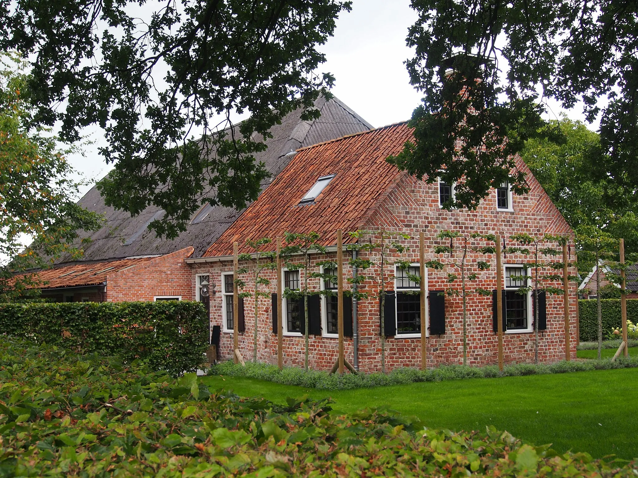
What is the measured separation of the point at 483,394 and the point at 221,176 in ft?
22.6

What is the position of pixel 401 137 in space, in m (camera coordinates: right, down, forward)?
(2.38, -2.94, 19.45)

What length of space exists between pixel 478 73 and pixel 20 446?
31.4ft

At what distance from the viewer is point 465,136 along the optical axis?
1115cm

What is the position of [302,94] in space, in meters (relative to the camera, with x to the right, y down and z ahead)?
(-0.29, -2.50, 11.55)

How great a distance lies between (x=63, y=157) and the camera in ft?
70.5

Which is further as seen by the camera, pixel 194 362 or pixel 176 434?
pixel 194 362

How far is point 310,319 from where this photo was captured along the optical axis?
17922 mm

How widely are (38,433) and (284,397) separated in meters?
11.5

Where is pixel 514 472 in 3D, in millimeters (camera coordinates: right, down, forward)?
(779, 929, 2668)

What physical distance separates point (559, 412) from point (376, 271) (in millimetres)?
6274

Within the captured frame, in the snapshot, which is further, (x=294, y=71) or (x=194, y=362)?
(x=194, y=362)

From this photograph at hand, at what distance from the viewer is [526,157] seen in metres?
36.9

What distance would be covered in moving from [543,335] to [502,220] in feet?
11.7

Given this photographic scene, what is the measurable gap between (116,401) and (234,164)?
8813mm

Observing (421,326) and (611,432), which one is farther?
(421,326)

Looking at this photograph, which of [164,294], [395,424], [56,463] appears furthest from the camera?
[164,294]

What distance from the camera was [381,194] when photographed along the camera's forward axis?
17.1 metres

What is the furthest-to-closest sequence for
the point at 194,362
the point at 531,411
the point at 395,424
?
1. the point at 194,362
2. the point at 531,411
3. the point at 395,424

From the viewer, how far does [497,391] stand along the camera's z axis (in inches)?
554

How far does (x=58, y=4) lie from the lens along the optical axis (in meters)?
9.48

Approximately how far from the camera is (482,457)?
292 centimetres

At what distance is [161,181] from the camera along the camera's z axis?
11.9 metres
